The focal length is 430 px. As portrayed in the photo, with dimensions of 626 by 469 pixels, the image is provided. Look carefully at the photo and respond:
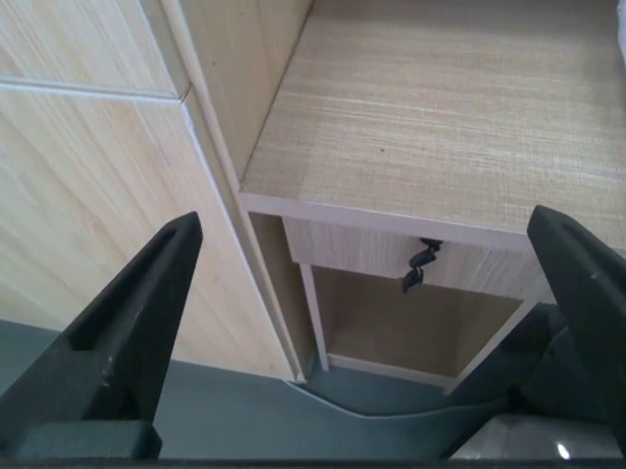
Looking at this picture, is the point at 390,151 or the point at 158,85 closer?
the point at 158,85

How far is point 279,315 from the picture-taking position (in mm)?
591

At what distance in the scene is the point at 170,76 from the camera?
24.7 centimetres

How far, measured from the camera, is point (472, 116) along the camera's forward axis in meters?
0.388

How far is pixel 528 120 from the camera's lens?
1.257ft

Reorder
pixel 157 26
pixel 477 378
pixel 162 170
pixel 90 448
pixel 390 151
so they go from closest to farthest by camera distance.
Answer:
1. pixel 90 448
2. pixel 157 26
3. pixel 162 170
4. pixel 390 151
5. pixel 477 378

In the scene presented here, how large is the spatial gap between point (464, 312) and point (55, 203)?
2.222 ft

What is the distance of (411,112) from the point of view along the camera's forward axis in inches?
15.55

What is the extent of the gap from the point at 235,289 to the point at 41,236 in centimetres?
21.7

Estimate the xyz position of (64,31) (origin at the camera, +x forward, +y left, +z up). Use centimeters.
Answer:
(23.4, 13.4, 10.9)

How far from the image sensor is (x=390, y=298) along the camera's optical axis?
89.0 centimetres

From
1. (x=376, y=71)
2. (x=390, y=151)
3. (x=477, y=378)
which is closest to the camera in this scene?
(x=390, y=151)

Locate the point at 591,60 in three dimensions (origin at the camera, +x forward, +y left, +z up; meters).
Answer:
(0.424, -0.281, 0.176)

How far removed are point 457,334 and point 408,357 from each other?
10.6 centimetres

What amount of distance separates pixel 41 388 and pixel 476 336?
0.691 metres

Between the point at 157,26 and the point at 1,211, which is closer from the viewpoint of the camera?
the point at 157,26

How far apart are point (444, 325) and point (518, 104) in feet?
1.824

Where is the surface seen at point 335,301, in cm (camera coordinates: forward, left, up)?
(89.0, -4.8, -14.0)

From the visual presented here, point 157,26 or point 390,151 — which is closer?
point 157,26

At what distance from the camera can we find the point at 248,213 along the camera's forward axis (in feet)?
1.252

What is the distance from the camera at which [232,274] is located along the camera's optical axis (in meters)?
0.464

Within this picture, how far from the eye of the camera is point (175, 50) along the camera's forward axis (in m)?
0.246

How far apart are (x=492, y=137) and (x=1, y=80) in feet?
1.207
